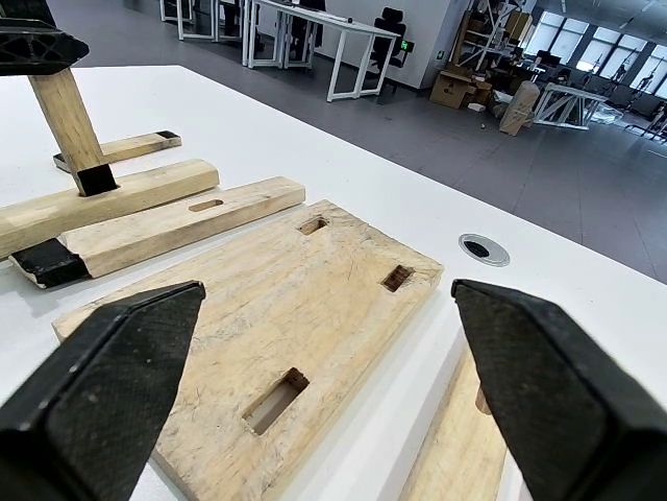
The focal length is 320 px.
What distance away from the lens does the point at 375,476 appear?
164 mm

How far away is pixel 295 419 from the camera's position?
6.01 inches

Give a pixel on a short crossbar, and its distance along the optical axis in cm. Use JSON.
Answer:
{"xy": [69, 115], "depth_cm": 21.7}

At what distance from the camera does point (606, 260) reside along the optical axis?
1.318ft

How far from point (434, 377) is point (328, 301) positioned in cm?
9.0

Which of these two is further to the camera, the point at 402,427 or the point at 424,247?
the point at 424,247

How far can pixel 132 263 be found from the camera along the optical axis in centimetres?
23.1

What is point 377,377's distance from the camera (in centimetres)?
20.9

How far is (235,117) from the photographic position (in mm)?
512

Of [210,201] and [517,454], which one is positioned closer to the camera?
[517,454]

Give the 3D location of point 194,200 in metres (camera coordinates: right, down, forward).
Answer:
(-0.122, -0.061, 0.281)

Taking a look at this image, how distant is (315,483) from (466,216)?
364 millimetres

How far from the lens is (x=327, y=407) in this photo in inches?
6.34

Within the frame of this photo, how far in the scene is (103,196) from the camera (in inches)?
10.08

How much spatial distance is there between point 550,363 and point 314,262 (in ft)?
0.637

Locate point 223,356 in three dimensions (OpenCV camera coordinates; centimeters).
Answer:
(-5.8, 4.6, 16.9)

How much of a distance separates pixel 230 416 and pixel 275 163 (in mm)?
344

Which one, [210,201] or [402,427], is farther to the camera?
[210,201]
